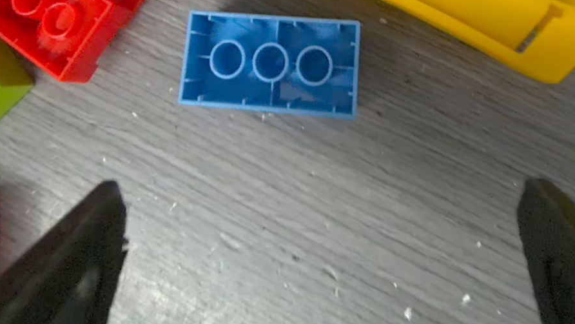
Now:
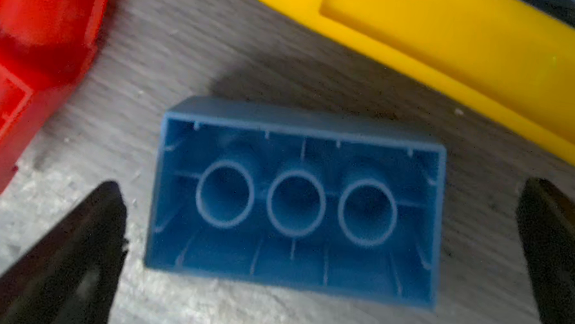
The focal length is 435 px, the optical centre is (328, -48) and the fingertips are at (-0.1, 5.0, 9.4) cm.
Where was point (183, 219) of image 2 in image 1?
[202, 77]
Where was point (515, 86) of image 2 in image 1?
out of view
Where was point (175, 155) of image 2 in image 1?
[198, 38]
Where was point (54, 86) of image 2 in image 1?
[122, 6]
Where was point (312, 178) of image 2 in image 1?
[280, 46]
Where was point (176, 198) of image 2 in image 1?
[198, 64]
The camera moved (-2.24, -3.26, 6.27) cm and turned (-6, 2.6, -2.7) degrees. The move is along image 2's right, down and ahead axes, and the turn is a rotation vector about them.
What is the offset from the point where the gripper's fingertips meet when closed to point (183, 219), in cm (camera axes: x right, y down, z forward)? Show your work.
Same point in image 1: (202, 77)
Lens distortion: small
With the camera's turn undone = (202, 77) rotated by (6, -2.6, 2.7) degrees = (179, 24)
Shift in y = 24 - 219 = -195 px
Pixels from centre = 24 - (-48) = 72 px
Depth = (focal length * move down - pixels from centre * move ahead) / shift = (435 * (-3.26) - 72 * 6.27) / (-195) = (-1418.1 - 451.44) / (-195) = -1869.54 / (-195) = 9.6 cm
Right of the camera ~ -3.2 cm
Down from the camera ~ 5.5 cm
From the fingertips = (right, down, depth) - fingertips = (-3.2, 5.5, 9.6) - (-0.1, 5.0, 9.4) = (-3.1, 0.5, 0.2) cm
Is that point where the fingertips would close? maybe
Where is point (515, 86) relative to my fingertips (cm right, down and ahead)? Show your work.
Same point in image 1: out of view, so can't triangulate
Depth ~ 8.3 cm
Right of the camera ~ 3.6 cm
Down from the camera ~ 2.4 cm
From the fingertips = (right, down, depth) - fingertips = (3.6, 2.4, 8.3) - (-0.1, 5.0, 9.4) = (3.7, -2.6, -1.1) cm
Is that point where the fingertips would close? no
